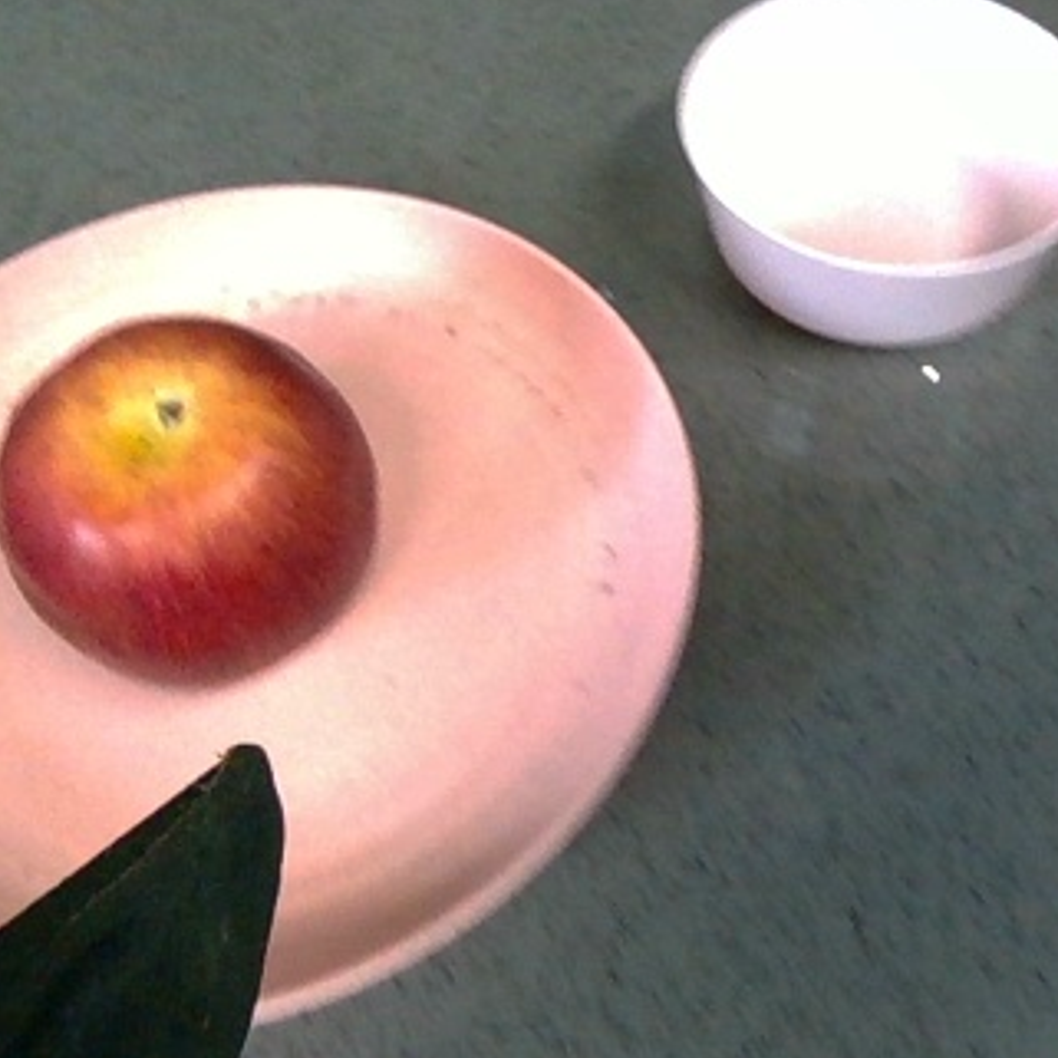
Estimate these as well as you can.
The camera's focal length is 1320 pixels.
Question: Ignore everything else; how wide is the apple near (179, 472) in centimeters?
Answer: 7.5

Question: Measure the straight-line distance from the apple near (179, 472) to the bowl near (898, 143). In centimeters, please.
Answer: 24.8

